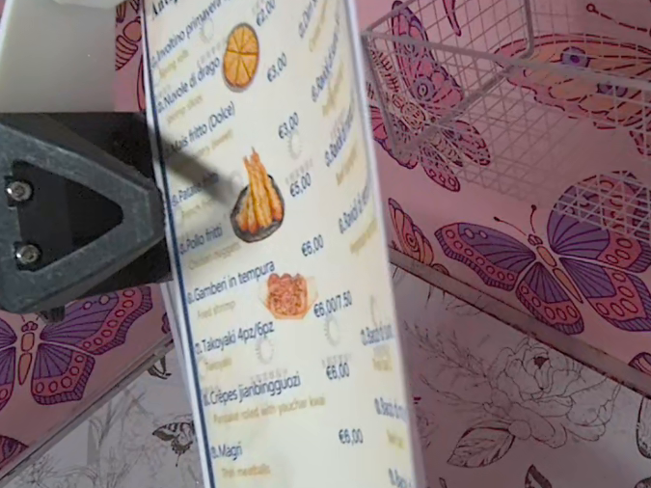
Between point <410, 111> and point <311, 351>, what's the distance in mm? I'd say 547 mm.
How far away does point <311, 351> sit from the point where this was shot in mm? Maybe 193 mm.
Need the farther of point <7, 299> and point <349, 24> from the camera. Point <7, 299> lies farther out.
